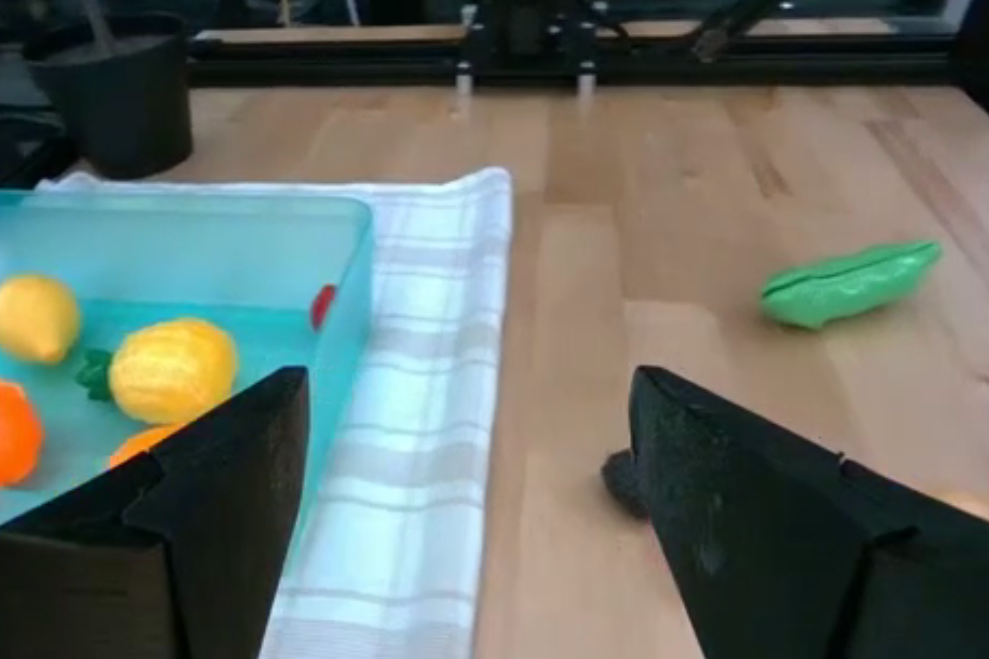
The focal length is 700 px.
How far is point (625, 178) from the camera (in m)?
0.48
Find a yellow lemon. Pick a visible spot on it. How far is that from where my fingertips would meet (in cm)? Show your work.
Where the fingertips would meet: at (475, 404), depth ~ 11.0 cm
Yellow lemon: at (171, 374), depth ~ 29.6 cm
Ahead = object depth - fingertip depth = 29.6 - 11.0 = 18.6 cm
Right of the fingertips ~ -11.1 cm
Down from the fingertips ~ 2.0 cm
Distance = sqrt(ahead**2 + right**2 + down**2) = sqrt(18.6**2 + (-11.1)**2 + 2.0**2) = 21.8 cm
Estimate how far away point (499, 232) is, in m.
0.42
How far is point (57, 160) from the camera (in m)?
0.55
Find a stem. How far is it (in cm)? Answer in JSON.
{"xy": [104, 39], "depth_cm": 50.2}
